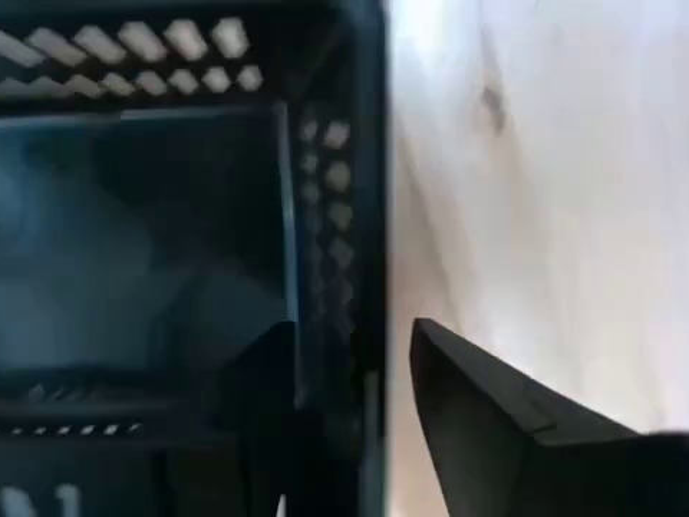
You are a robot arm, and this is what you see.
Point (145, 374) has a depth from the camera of 131mm.
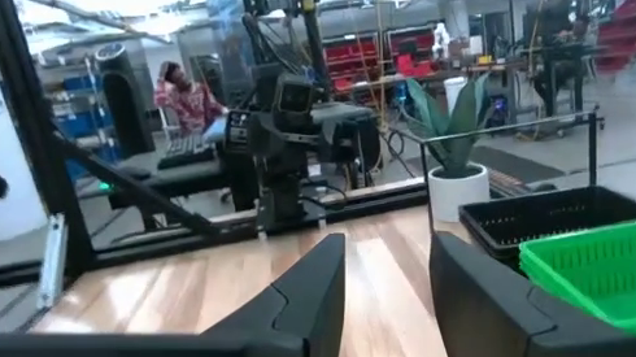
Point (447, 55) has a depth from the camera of 4090mm.
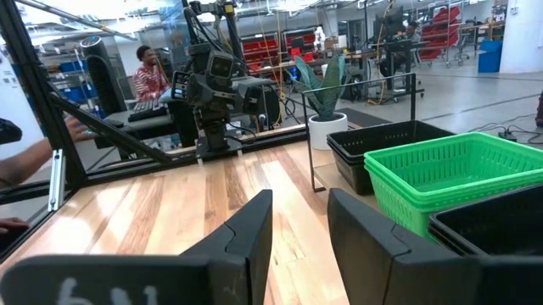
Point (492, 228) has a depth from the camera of 220mm.
